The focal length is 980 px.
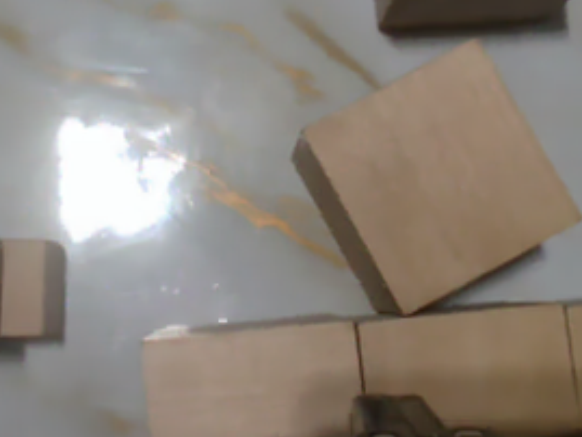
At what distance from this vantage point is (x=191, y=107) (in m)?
0.335

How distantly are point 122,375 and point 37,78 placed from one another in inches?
4.16

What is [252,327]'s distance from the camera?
0.969ft

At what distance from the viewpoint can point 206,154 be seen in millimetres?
334

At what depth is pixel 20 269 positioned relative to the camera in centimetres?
29.7

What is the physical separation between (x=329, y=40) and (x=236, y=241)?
0.077 meters

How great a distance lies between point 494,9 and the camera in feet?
1.067

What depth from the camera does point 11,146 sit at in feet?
1.082

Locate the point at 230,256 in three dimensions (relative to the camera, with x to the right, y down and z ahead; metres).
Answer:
(-0.021, 0.013, 0.332)

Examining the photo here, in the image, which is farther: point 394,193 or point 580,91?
point 580,91

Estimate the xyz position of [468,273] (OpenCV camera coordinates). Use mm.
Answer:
(49, 15, 279)

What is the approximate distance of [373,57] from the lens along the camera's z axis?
34.1 cm

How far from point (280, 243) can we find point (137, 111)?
0.220 ft

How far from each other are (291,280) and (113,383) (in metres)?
0.069

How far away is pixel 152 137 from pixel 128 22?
41 millimetres

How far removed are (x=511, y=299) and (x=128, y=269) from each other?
130 millimetres

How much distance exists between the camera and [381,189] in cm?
27.9

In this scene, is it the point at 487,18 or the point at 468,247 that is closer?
the point at 468,247

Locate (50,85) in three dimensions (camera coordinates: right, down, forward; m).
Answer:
(-0.083, -0.046, 0.332)

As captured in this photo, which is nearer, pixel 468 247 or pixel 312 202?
pixel 468 247

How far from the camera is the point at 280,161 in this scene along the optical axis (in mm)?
336
